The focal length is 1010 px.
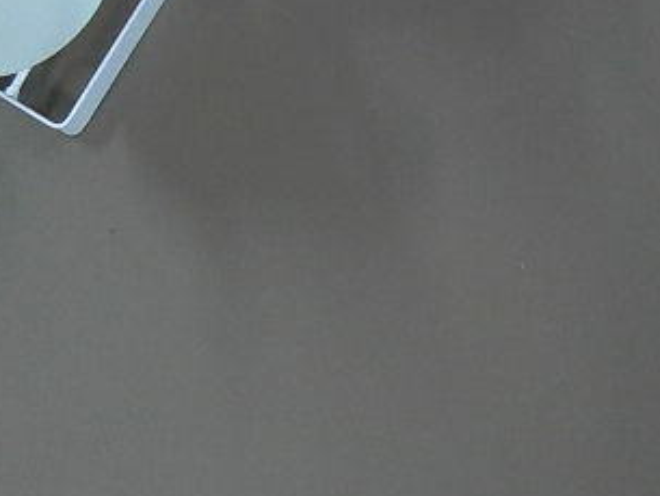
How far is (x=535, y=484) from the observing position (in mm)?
357

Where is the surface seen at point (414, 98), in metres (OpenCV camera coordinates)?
(0.032, -0.056, 0.375)

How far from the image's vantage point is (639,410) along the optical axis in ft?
1.163

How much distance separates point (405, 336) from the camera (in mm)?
368

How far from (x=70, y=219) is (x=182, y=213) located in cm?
4.3

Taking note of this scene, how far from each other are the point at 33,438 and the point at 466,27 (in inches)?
8.76

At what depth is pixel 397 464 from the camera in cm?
36.5

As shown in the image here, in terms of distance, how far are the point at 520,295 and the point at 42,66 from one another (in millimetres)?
201

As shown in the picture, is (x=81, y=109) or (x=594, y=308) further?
(x=81, y=109)

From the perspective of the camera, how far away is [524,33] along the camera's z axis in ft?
1.219

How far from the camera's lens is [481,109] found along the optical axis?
371mm

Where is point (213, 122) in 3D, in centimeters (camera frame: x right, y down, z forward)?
(-4.4, -4.8, 38.5)

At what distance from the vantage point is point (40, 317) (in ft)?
1.270

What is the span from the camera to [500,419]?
361mm

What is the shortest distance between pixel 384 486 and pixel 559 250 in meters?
0.107

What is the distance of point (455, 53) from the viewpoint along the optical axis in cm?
37.4

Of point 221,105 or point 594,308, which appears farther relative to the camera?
point 221,105

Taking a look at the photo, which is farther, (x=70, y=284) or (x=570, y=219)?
(x=70, y=284)

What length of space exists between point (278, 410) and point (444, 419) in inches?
2.41

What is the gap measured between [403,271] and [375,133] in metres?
0.053

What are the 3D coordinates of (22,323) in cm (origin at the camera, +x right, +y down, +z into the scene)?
(-11.5, 2.8, 38.8)
